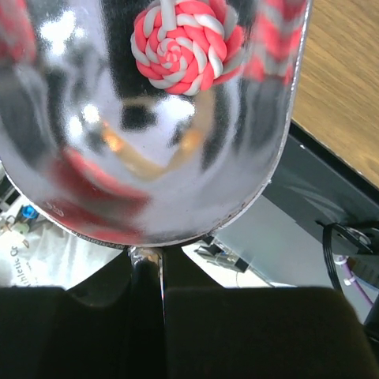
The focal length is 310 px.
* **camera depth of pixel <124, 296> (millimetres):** 67
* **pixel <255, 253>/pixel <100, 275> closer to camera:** pixel <100, 275>
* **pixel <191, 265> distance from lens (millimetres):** 94
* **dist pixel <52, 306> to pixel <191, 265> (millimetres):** 65
